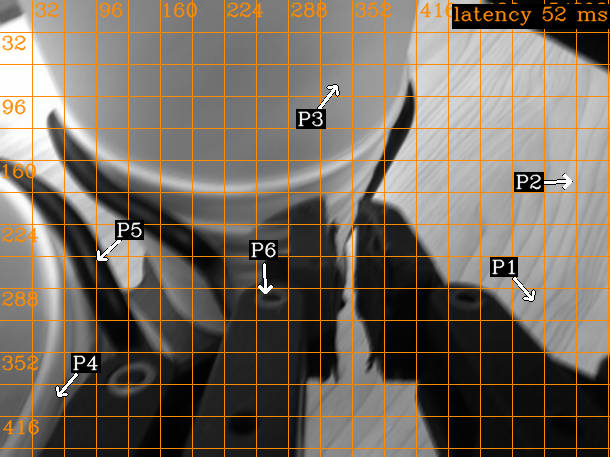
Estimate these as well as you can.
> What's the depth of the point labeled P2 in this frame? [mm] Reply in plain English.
In camera coordinates, the point labeled P2 has a depth of 282 mm.
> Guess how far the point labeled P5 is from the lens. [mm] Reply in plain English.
By my estimate, the point labeled P5 is 92 mm from the camera.
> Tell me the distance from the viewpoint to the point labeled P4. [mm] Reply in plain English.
The point labeled P4 sits 77 mm from the camera.
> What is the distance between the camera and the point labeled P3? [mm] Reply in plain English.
The scene depth at the point labeled P3 is 81 mm.
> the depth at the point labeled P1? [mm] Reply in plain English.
The range from the camera to the point labeled P1 is 237 mm.
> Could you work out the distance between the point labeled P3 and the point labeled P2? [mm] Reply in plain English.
The estimated distance from the point labeled P2 to the point labeled P3 is 267 mm.
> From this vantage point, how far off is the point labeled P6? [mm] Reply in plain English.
In this image, the depth of the point labeled P6 is roughly 72 mm.
